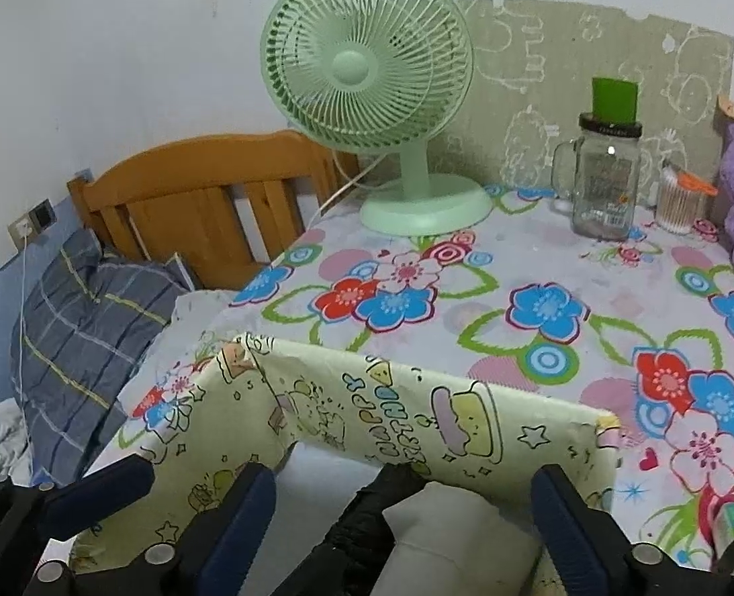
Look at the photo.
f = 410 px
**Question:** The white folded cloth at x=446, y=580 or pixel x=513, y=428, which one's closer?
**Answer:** The white folded cloth at x=446, y=580

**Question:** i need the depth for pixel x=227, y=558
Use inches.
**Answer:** 2.9 in

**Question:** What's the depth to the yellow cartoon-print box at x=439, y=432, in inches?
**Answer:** 7.1 in

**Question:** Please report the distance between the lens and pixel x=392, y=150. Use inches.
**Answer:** 16.8 in

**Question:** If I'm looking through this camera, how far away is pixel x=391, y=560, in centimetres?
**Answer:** 14.6 cm

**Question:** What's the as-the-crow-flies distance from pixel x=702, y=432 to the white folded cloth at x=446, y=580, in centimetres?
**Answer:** 21.7 cm

